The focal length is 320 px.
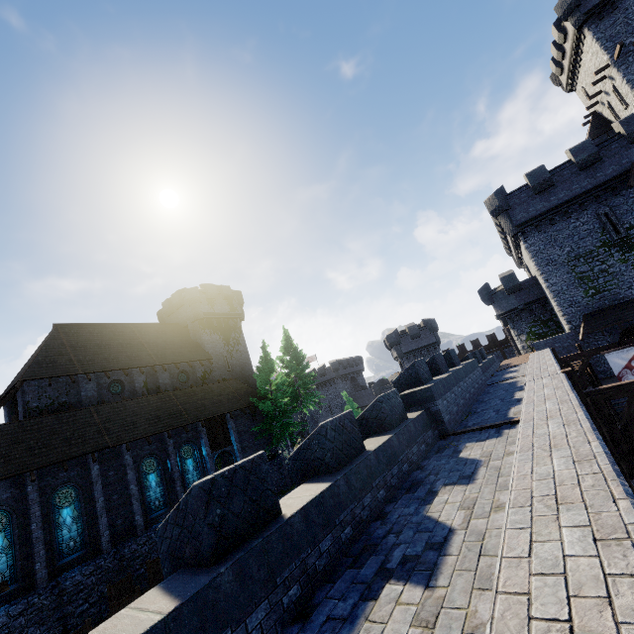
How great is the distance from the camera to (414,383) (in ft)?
41.0

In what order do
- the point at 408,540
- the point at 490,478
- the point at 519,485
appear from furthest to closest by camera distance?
the point at 490,478 → the point at 408,540 → the point at 519,485

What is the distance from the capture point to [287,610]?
4145 mm

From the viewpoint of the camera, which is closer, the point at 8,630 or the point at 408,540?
the point at 408,540

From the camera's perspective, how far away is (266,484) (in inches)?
196

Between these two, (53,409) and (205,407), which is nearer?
(53,409)

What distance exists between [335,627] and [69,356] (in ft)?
94.7

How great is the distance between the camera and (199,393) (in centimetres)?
2938

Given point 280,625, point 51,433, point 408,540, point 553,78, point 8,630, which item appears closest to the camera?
point 280,625

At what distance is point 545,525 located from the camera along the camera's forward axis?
2572 mm

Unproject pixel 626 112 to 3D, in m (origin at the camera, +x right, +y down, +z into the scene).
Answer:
(28.24, -18.66, 28.92)

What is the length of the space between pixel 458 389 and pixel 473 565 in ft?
33.5

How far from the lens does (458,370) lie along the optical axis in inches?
575

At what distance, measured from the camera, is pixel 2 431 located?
18.7 metres

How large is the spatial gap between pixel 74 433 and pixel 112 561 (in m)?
8.05

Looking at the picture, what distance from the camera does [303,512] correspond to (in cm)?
497

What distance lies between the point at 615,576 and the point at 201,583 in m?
3.79

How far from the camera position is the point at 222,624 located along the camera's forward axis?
11.5 ft

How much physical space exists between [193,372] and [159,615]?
30904 mm

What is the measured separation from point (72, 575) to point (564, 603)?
81.9 ft

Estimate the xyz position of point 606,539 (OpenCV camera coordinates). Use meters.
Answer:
(2.01, 1.54, 2.20)

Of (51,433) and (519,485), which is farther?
(51,433)

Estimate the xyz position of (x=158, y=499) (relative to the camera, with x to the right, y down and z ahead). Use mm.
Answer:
(-11238, 13000, 22547)
